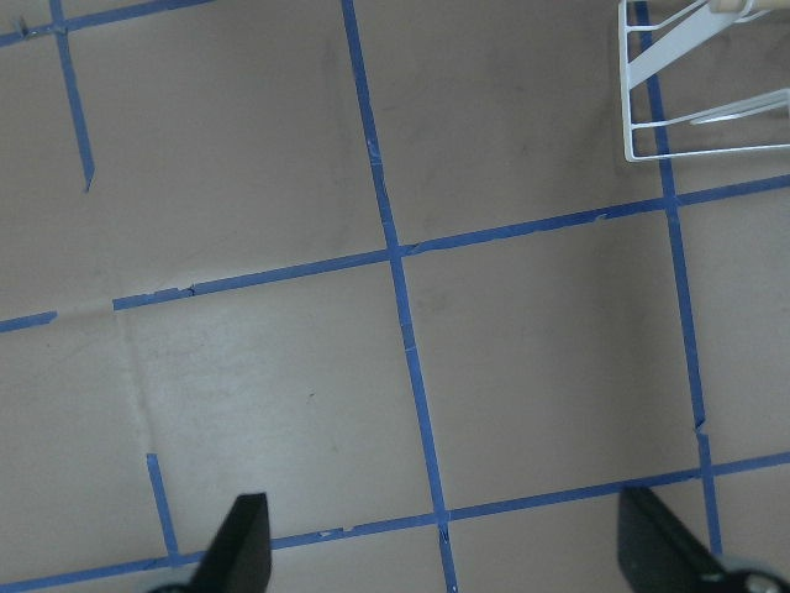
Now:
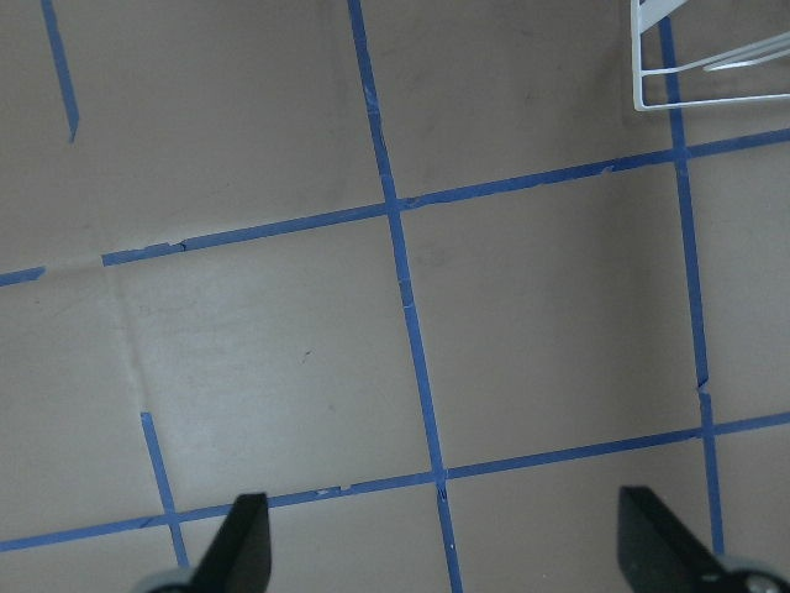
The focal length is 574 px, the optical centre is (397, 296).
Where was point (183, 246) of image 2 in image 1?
[192, 291]
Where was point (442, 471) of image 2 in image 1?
[444, 512]
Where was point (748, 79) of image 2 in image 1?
[734, 131]
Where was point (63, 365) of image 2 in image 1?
[72, 406]
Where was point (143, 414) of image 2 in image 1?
[149, 455]
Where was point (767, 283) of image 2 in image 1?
[759, 326]
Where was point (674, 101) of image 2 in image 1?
[663, 153]
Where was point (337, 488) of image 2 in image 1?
[340, 530]
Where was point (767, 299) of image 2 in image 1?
[759, 341]
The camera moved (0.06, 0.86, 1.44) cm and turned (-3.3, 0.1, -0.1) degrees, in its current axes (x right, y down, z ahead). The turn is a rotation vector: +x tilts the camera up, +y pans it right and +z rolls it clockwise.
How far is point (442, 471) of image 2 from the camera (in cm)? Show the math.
In image 1: (444, 512)
Lens distortion: small
Without the rotation = (444, 512) rotated by (3.3, -0.1, 0.1) degrees = (442, 475)
Parallax in y = 475 - 471 = 4 px, too small to triangulate
Estimated depth ≈ 51.0 cm
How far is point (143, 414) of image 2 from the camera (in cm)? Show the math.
In image 1: (149, 455)
Lens distortion: small
Without the rotation = (149, 455) rotated by (3.3, -0.1, 0.1) degrees = (151, 420)
Parallax in x = 151 - 143 = 8 px, too small to triangulate
Estimated depth ≈ 50.8 cm
